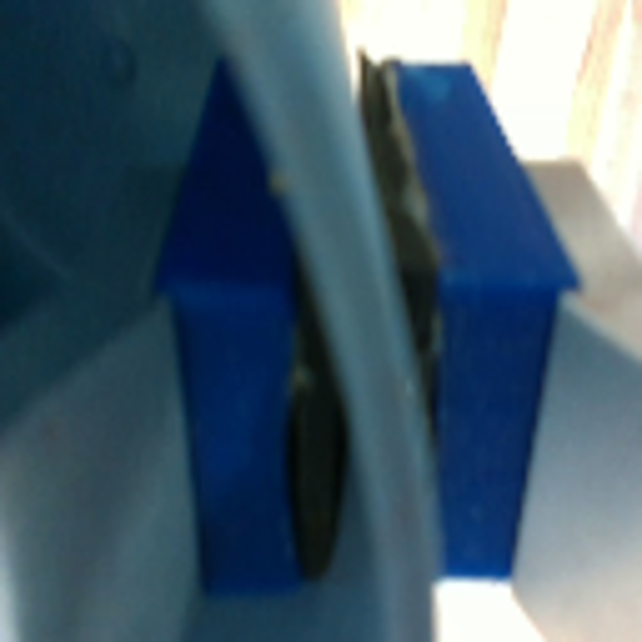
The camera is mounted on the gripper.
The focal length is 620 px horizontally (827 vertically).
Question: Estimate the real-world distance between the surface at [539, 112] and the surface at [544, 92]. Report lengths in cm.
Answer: Roughly 1.2 cm in a straight line.

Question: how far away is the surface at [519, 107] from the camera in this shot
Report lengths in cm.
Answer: About 48.4 cm.

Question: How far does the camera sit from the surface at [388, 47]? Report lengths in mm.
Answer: I'd say 462 mm.

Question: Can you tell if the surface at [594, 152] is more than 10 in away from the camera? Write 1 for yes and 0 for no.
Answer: 1

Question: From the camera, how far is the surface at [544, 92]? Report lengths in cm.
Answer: The depth is 48.6 cm.

